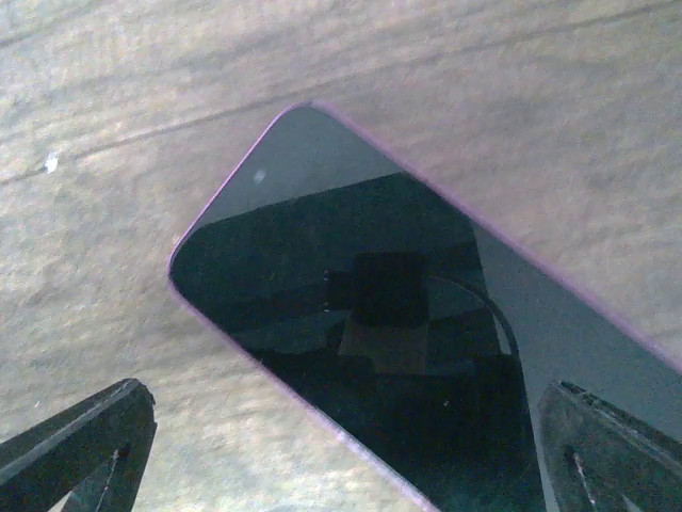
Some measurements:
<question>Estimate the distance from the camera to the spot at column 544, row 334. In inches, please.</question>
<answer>It's about 4.4 in away.</answer>
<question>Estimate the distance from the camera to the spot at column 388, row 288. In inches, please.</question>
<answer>It's about 4.6 in away.</answer>
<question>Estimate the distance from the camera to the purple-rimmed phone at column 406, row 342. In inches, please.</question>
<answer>It's about 4.6 in away.</answer>
